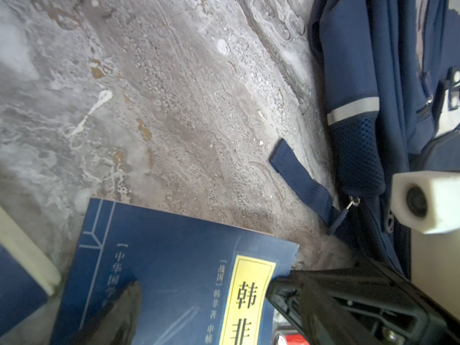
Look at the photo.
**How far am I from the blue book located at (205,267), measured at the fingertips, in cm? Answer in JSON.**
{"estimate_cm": 2.2}

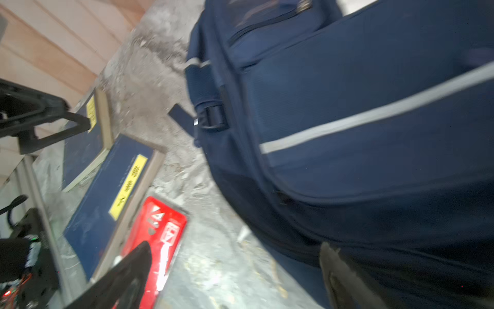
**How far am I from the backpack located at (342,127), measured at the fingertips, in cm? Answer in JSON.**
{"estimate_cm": 11.6}

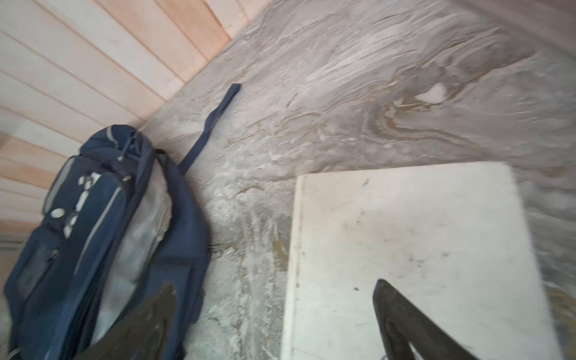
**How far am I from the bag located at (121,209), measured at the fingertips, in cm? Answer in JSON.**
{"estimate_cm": 22.3}

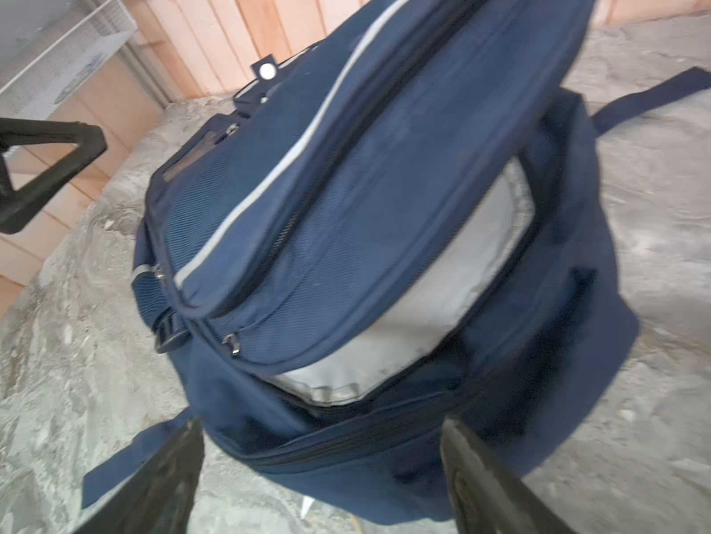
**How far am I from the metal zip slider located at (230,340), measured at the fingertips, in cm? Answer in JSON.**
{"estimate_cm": 7.2}

